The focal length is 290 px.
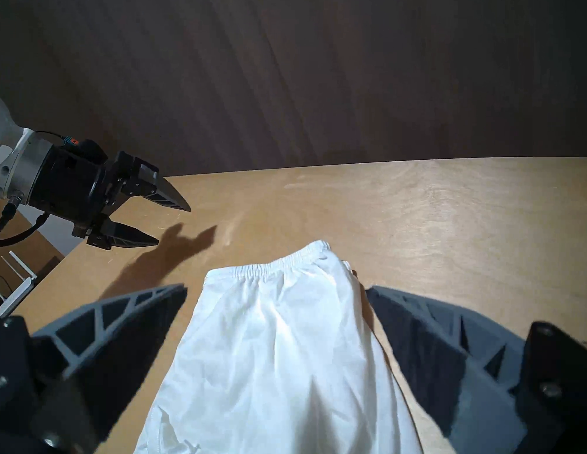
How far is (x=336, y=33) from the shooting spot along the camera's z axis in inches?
29.30

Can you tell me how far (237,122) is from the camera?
1179mm

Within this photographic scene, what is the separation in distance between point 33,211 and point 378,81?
155.3cm

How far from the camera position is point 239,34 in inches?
34.28

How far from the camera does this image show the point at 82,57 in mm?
1360

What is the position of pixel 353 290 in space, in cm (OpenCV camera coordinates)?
(4.5, 4.8, 21.4)

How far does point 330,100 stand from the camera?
2.990 feet

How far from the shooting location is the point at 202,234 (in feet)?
1.257

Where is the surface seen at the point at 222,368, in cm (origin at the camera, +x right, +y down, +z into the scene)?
(-5.3, 10.9, 21.2)

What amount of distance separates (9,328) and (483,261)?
24.9cm

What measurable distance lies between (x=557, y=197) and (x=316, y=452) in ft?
0.845

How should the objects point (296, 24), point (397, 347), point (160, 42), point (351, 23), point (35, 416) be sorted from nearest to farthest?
point (35, 416)
point (397, 347)
point (351, 23)
point (296, 24)
point (160, 42)

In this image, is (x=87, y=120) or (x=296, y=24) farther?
(x=87, y=120)

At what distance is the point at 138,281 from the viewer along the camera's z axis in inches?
14.25

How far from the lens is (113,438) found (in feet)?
0.661

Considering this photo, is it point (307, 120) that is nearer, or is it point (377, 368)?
point (377, 368)

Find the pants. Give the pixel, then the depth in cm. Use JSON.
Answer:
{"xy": [270, 365], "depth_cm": 19.9}

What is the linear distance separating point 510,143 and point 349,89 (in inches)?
19.55
